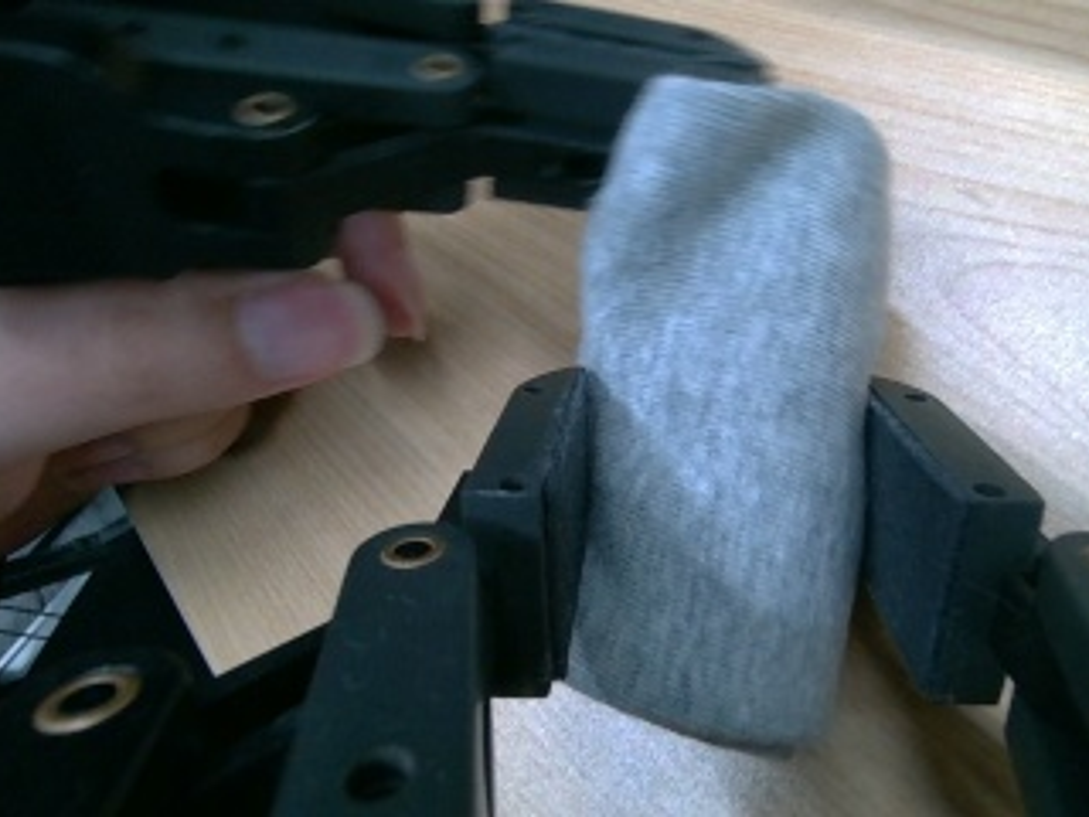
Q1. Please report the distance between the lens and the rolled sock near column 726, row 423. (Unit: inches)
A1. 3.2 in, roughly.

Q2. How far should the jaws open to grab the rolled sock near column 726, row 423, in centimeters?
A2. Around 3.2 cm, I'd say.

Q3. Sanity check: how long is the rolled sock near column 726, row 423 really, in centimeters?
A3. It comes to about 7.4 cm.

